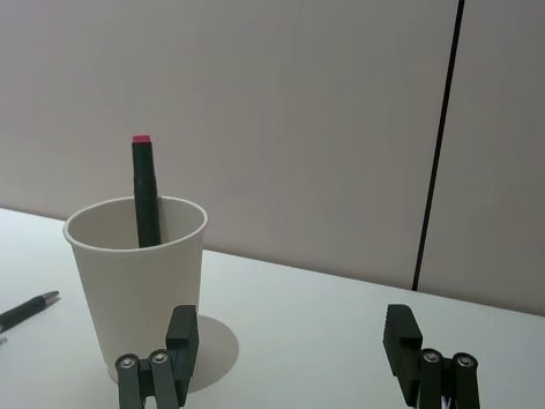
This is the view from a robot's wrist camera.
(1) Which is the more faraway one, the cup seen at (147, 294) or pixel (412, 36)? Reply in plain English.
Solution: Of the cup seen at (147, 294) and pixel (412, 36), the one with the larger depth is pixel (412, 36).
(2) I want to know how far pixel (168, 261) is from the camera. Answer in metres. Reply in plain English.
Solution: Pixel (168, 261) sits 0.259 metres from the camera.
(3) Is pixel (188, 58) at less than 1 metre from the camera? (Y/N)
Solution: Y
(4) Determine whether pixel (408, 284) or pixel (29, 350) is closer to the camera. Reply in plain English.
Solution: Of pixel (408, 284) and pixel (29, 350), the one in front from the camera's view is pixel (29, 350).
